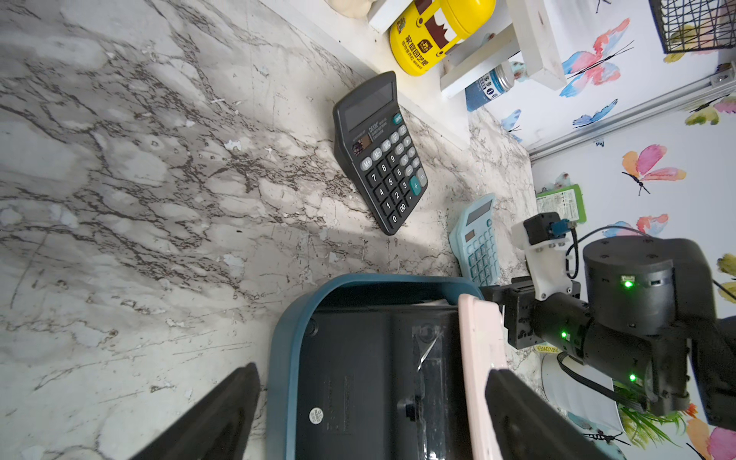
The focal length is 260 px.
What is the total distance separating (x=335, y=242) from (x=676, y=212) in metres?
0.783

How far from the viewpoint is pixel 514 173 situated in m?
0.644

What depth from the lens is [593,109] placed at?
0.635m

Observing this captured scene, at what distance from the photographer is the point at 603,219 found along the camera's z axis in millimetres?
665

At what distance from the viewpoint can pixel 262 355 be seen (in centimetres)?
19.5

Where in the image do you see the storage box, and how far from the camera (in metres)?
[278, 359], 0.169 metres

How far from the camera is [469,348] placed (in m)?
0.179

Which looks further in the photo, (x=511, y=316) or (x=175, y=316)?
(x=511, y=316)

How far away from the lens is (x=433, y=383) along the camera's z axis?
0.558 ft

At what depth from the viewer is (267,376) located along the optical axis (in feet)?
0.640

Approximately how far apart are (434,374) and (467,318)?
4.3 cm

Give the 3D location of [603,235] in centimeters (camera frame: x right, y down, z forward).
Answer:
(59.4, 0.2, 66.1)

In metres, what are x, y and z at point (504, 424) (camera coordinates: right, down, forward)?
(0.042, 0.056, 0.082)

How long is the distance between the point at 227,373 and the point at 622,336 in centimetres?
29.5

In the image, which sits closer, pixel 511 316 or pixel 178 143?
pixel 178 143

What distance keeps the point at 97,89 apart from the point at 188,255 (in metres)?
0.109

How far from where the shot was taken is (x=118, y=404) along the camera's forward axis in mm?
143

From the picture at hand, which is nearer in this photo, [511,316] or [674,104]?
[511,316]
